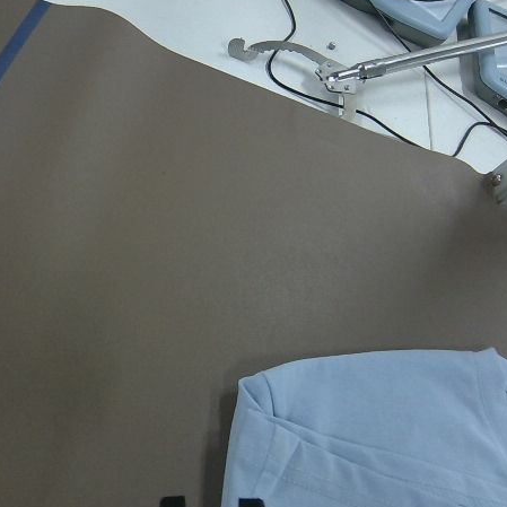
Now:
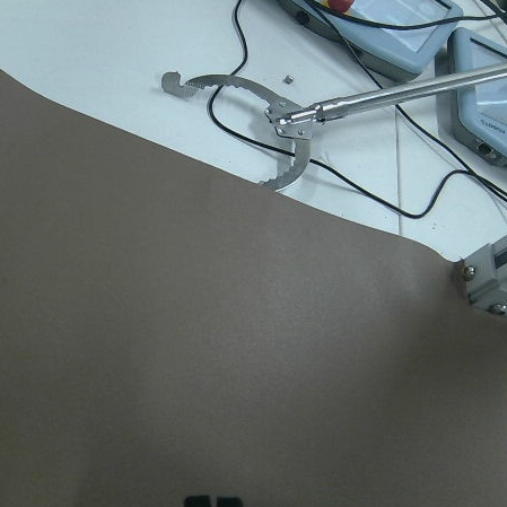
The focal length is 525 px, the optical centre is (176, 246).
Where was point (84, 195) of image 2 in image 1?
[206, 118]
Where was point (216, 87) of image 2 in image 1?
[272, 52]
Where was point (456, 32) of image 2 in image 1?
[476, 3]
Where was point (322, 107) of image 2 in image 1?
[364, 67]
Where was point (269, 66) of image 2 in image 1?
[313, 34]
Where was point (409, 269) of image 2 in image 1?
[449, 177]
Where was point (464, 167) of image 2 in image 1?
[486, 119]
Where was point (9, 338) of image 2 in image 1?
[173, 209]
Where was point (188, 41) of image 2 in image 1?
[244, 14]
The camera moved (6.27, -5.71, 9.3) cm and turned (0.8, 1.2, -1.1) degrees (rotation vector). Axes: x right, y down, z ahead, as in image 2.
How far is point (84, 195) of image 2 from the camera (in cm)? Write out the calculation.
Same point in image 1: (206, 118)
Lens distortion: small
Without the rotation = (206, 118) rotated by (-0.8, -1.2, 1.1) degrees = (197, 126)
Shift in x = 197 - 84 = 113 px
Pixels from centre = 197 - 176 = 21 px
Depth = (focal length * move right - pixels from centre * move ahead) / shift = (525 * 6.27 - 21 * 9.3) / 113 = (3291.75 - 195.3) / 113 = 3096.45 / 113 = 27.4 cm
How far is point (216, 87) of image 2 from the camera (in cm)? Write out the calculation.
Same point in image 1: (272, 52)
Lens distortion: small
Without the rotation = (272, 52) rotated by (-0.8, -1.2, 1.1) degrees = (264, 63)
Shift in x = 264 - 216 = 48 px
Pixels from centre = 264 - 176 = 88 px
Depth = (focal length * move right - pixels from centre * move ahead) / shift = (525 * 6.27 - 88 * 9.3) / 48 = (3291.75 - 818.4) / 48 = 2473.35 / 48 = 51.5 cm
